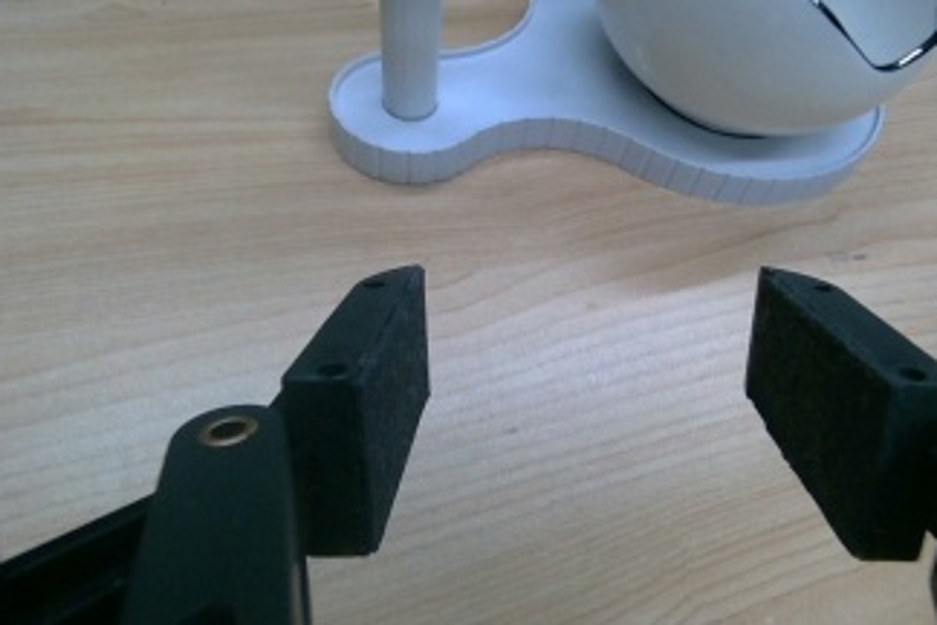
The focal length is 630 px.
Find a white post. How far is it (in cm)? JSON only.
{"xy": [403, 102], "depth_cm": 22.3}
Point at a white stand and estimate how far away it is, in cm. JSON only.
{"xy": [536, 91], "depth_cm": 24.8}
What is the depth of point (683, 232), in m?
0.24
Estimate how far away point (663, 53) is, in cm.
21.0
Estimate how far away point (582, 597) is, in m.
0.16
